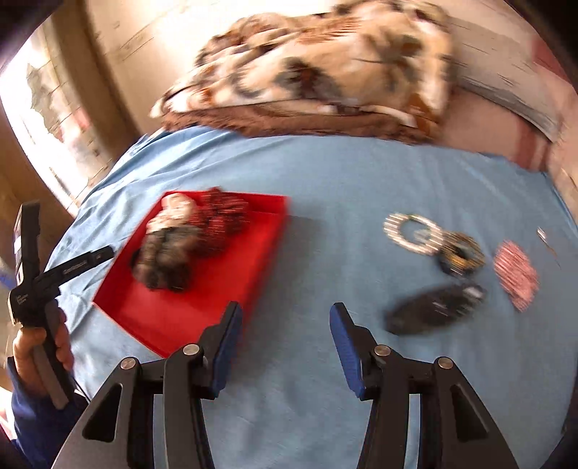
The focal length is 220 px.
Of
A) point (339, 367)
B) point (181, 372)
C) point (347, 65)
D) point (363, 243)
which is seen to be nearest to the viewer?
point (181, 372)

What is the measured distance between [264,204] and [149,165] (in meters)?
0.450

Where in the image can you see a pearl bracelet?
(412, 231)

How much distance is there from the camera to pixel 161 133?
58.3cm

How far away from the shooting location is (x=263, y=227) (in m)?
0.293

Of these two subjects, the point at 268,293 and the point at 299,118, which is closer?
the point at 268,293

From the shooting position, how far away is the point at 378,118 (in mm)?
375

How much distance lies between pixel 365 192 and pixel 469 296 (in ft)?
0.675

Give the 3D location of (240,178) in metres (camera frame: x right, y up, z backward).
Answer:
(-0.081, 0.123, -0.381)

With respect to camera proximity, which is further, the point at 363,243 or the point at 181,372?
the point at 363,243

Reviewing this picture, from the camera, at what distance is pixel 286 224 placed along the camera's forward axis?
0.295 metres

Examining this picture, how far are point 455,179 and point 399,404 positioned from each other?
396 millimetres

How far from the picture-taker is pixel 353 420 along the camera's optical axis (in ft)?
0.461

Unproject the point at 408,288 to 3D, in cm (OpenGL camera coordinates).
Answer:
(13.4, -4.6, -21.3)

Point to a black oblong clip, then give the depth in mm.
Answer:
(437, 307), 182 mm

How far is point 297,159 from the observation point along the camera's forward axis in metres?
0.389

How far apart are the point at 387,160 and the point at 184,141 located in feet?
1.702

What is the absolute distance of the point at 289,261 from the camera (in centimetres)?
26.4

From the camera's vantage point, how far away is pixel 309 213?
30.1 centimetres
